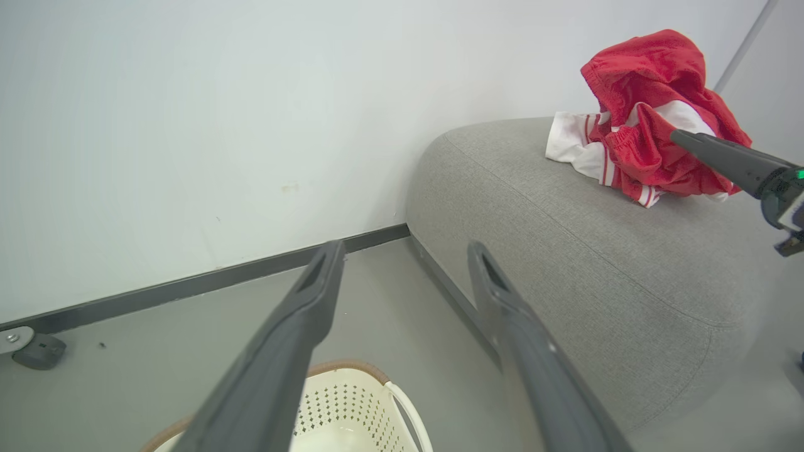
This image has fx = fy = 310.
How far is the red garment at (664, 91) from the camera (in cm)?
38.7
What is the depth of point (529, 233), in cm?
43.2
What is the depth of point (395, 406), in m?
0.398
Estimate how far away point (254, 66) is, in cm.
43.2
